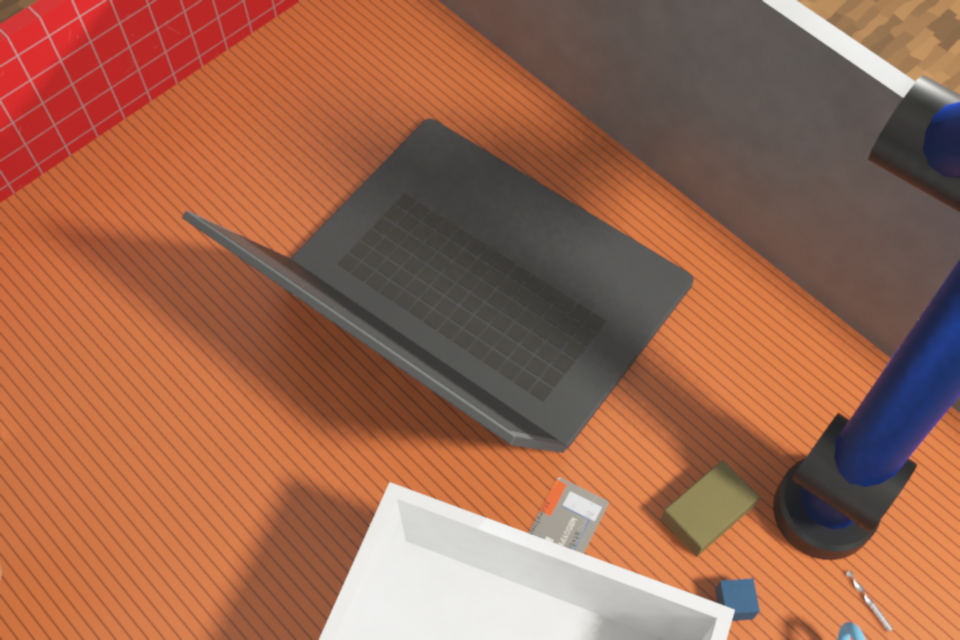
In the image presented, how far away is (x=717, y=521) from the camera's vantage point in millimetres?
1050

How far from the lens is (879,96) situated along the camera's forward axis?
94.0 cm

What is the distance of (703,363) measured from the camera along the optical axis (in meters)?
1.160

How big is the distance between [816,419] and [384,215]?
490 millimetres

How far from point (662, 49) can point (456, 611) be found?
0.567 m

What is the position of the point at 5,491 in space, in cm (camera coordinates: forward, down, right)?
(110.1, 16.4, -45.3)

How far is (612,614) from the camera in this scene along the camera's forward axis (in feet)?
3.351

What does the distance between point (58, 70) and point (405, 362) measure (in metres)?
0.546

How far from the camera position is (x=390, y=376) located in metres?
1.156

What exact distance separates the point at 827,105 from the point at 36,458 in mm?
805

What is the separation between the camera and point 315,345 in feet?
3.848

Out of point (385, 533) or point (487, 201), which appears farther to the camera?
point (487, 201)

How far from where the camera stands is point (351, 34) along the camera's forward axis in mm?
1370

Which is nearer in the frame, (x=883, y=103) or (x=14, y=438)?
(x=883, y=103)

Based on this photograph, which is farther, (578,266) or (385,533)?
(578,266)

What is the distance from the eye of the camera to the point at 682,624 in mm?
969

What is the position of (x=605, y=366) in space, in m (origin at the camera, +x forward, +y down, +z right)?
(1.145, 0.046, 0.125)
